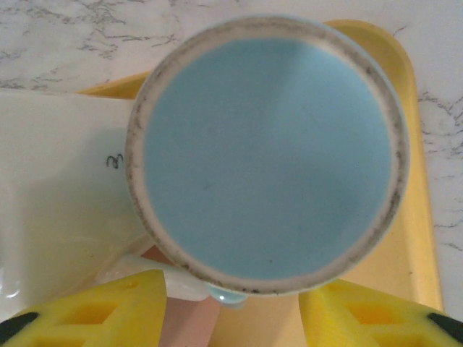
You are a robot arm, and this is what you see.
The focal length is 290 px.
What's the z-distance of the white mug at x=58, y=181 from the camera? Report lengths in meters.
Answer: 0.072 meters.
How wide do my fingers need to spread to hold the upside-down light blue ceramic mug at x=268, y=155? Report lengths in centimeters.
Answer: 5.6 centimeters.
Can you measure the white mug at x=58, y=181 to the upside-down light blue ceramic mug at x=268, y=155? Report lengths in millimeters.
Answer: 54 millimeters.
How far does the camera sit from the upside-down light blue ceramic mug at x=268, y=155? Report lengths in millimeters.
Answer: 58 millimeters.
